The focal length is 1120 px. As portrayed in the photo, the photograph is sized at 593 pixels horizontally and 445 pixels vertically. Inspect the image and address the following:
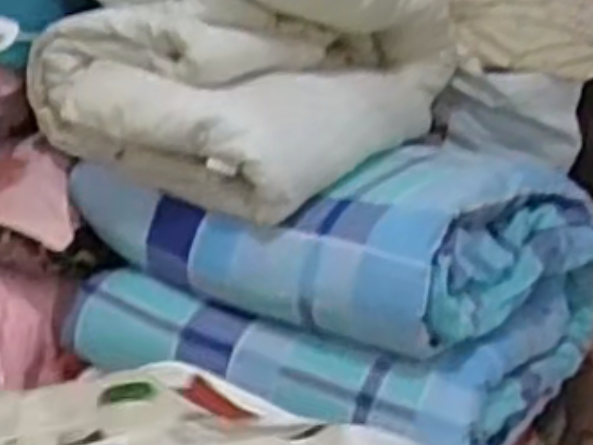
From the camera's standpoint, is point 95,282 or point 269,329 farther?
point 95,282

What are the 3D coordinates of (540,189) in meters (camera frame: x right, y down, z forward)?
(0.267, -0.038, 1.288)

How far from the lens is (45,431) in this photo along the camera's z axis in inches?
28.17

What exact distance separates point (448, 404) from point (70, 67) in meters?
0.545

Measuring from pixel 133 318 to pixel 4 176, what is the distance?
0.783ft

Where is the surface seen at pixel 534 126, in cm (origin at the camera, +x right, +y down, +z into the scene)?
(30.6, -12.6, 150.2)

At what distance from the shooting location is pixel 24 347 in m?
1.299

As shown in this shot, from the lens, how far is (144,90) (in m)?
1.136

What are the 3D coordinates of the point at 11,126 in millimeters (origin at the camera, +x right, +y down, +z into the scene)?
(-355, -119, 1362)

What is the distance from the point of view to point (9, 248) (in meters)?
1.307

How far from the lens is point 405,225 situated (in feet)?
3.601

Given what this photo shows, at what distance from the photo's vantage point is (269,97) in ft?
3.809

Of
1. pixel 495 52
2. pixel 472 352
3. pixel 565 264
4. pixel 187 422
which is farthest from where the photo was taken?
pixel 495 52

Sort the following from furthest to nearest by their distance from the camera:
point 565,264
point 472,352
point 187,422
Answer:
point 565,264 → point 472,352 → point 187,422

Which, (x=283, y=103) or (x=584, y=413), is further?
(x=584, y=413)

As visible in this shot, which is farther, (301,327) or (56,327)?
(56,327)

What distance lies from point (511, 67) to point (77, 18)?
0.571m

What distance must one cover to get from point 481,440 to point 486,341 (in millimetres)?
98

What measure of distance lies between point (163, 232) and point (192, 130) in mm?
166

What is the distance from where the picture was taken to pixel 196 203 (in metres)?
1.215

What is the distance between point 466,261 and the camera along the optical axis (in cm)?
114.6

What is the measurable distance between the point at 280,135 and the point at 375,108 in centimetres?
20.2

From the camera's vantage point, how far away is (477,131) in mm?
1491
